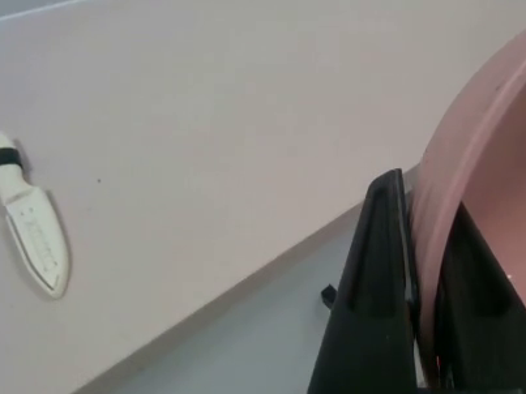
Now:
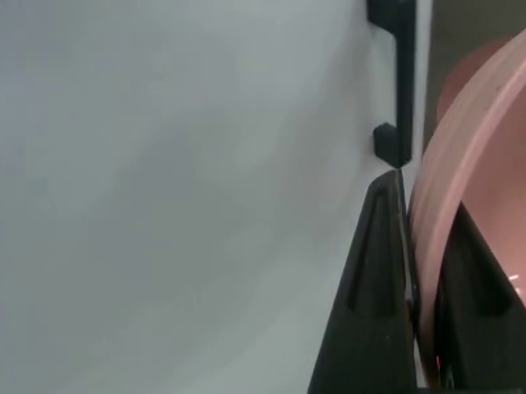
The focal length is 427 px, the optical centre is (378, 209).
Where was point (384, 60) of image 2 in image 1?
[320, 319]
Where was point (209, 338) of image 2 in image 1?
out of view
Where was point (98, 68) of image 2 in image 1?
[196, 390]
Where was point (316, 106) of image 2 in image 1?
[285, 352]
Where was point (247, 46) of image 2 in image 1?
[253, 353]
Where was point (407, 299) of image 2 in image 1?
on the gripper
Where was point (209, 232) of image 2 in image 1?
out of view
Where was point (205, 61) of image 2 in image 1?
[235, 367]
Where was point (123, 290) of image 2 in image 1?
out of view
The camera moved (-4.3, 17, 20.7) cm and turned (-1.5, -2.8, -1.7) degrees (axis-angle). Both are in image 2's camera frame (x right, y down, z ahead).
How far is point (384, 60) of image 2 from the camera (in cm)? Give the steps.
Same point in image 1: (320, 319)
Lens distortion: small
With the camera's turn undone = (320, 319) rotated by (1.5, 2.8, 1.7) degrees = (338, 305)
Disparity in y = 305 - 60 = 245 px
Pixels from centre = 305 - 209 = 96 px
Depth = (focal length * move down - pixels from centre * move ahead) / disparity = (427 * 17 - 96 * 20.7) / 245 = (7259 - 1987.2) / 245 = 5271.8 / 245 = 21.5 cm
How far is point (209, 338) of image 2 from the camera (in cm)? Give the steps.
Same point in image 1: out of view, so can't triangulate
Depth ~ 24.7 cm
